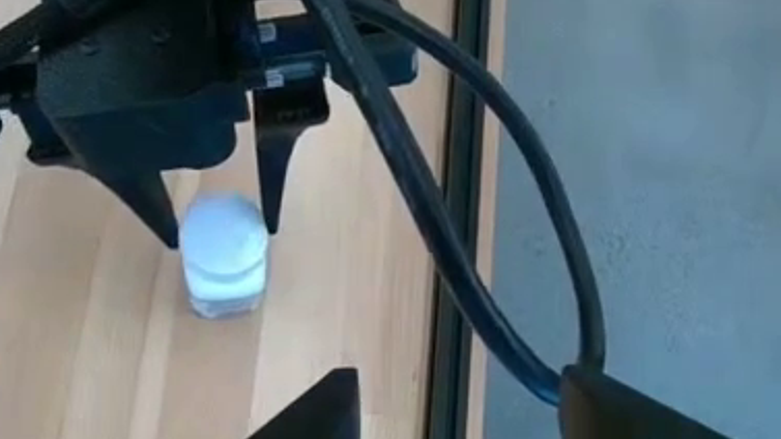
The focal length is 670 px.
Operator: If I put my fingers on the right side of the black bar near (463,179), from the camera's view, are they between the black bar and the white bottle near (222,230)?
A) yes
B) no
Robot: B
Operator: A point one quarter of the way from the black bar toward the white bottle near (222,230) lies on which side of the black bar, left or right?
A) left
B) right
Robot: A
